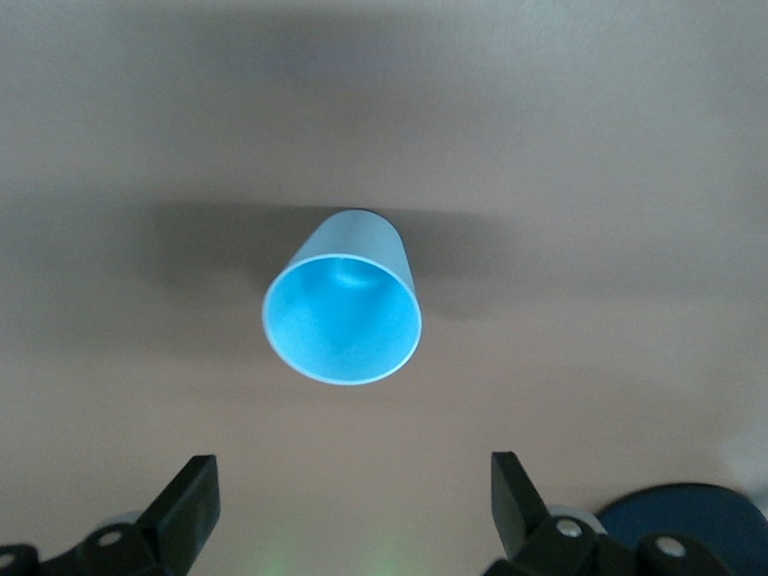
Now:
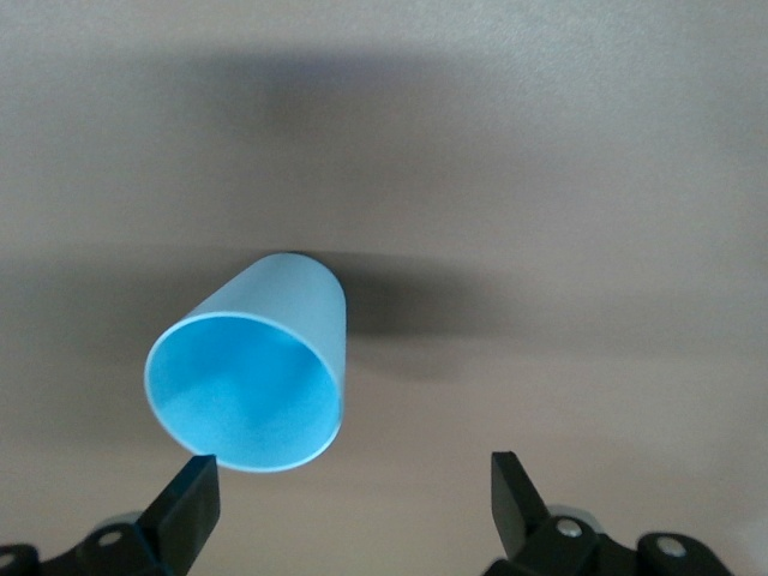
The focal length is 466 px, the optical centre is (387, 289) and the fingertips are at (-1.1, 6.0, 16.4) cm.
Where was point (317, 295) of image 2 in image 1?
[390, 243]
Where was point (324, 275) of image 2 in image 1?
[387, 225]
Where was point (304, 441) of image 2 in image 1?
[380, 361]
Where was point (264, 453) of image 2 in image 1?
[347, 369]
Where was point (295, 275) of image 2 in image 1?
[371, 226]
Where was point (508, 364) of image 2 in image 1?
[530, 301]
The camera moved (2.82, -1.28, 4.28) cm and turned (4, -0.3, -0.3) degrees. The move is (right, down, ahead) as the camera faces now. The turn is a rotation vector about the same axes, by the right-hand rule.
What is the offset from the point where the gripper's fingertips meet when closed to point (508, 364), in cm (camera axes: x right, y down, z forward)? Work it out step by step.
Same point in image 1: (530, 301)
Lens distortion: small
Without the rotation = (530, 301) rotated by (-4, 0.3, 0.3) degrees = (533, 334)
Disparity in y = 334 − 364 = -30 px
Pixels from centre = 334 − 289 = 45 px
Depth = (focal length × move down − pixels from centre × move ahead) / disparity = (466 × (-1.28) − 45 × 4.28) / (-30) = (-596.48 − 192.6) / (-30) = -789.08 / (-30) = 26.3 cm
Right of the camera = (x − centre x) × depth / focal length = (508 − 387) × 26.3 / 466 = 6.8 cm
Down from the camera = (y − centre y) × depth / focal length = (364 − 289) × 26.3 / 466 = 4.2 cm
From the fingertips = (right, down, depth) − fingertips = (6.8, 4.2, 26.3) − (-1.1, 6.0, 16.4) = (7.9, -1.8, 9.9) cm
Is that point where the fingertips would close? no
